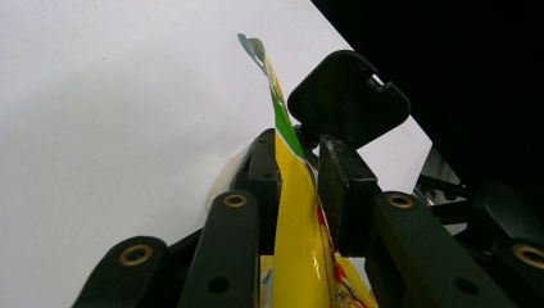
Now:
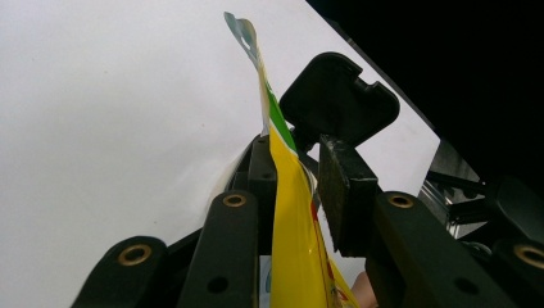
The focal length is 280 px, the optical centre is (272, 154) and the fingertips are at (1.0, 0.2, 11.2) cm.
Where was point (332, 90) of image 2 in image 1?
[344, 89]
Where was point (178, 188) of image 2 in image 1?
[178, 182]
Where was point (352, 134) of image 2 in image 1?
[360, 133]
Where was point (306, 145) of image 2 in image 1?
[311, 143]
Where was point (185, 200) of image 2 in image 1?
[185, 195]
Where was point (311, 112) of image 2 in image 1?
[319, 110]
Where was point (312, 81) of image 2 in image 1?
[324, 79]
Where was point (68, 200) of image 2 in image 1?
[64, 192]
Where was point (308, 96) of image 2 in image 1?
[318, 94]
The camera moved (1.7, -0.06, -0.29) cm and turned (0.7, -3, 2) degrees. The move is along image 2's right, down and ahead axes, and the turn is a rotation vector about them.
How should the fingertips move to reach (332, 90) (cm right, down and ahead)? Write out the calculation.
In image 1: (344, 89)
Lens distortion: small
Corrected for the turn = (344, 89) rotated by (-0.7, 3, -2) degrees = (357, 89)
Disparity in x = 357 − 332 = 25 px
Pixels from centre = 357 − 272 = 85 px
Depth = (focal length × move right − pixels from centre × move ahead) ÷ disparity = (280 × 1.7 − 85 × (-0.29)) ÷ 25 = (476 − (-24.65)) ÷ 25 = 500.65 ÷ 25 = 20.0 cm
Right of the camera = (x − centre x) × depth ÷ focal length = (332 − 272) × 20.0 ÷ 280 = 4.3 cm
Down from the camera = (y − centre y) × depth ÷ focal length = (90 − 154) × 20.0 ÷ 280 = -4.6 cm
Offset = (right, down, depth) − fingertips = (4.3, -4.6, 20.0) − (1.0, 0.2, 11.2) = (3.3, -4.8, 8.8) cm
Between the fingers? no
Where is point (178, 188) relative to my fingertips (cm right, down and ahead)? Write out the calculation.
In image 1: (178, 182)
Lens distortion: small
Corrected for the turn = (178, 182) rotated by (-0.7, 3, -2) degrees = (195, 188)
Disparity in x = 195 − 178 = 17 px
Pixels from centre = 195 − 272 = -77 px
Depth = (focal length × move right − pixels from centre × move ahead) ÷ disparity = (280 × 1.7 − (-77) × (-0.29)) ÷ 17 = (476 − 22.33) ÷ 17 = 453.67 ÷ 17 = 26.7 cm
Right of the camera = (x − centre x) × depth ÷ focal length = (178 − 272) × 26.7 ÷ 280 = -9.0 cm
Down from the camera = (y − centre y) × depth ÷ focal length = (188 − 154) × 26.7 ÷ 280 = 3.2 cm
Offset = (right, down, depth) − fingertips = (-9.0, 3.2, 26.7) − (1.0, 0.2, 11.2) = (-10.0, 3.0, 15.5) cm
Between the fingers? no
